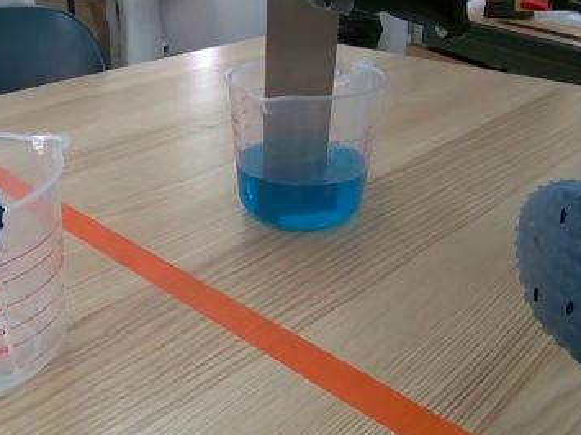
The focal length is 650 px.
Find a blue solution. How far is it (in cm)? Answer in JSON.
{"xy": [321, 200], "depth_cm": 37.0}
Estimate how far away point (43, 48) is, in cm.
73.6
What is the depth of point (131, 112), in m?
0.61
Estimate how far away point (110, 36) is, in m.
2.56
